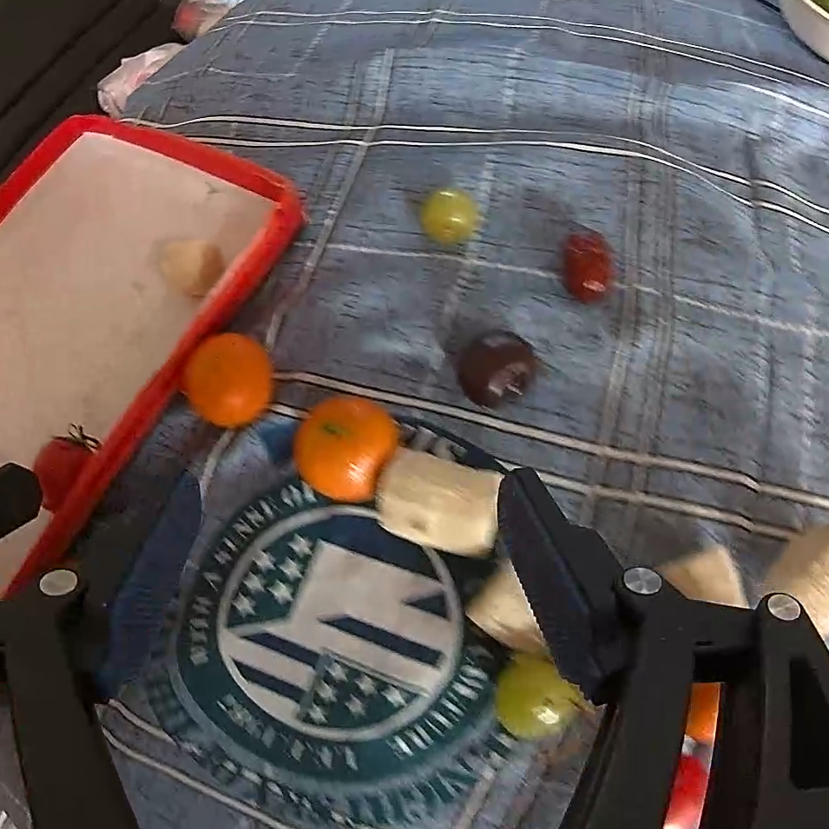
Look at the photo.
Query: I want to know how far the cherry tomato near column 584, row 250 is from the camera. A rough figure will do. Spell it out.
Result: Nineteen centimetres.
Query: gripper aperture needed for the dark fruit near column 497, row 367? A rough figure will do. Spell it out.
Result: Three centimetres.
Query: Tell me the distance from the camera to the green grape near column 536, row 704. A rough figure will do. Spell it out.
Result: Twelve centimetres.
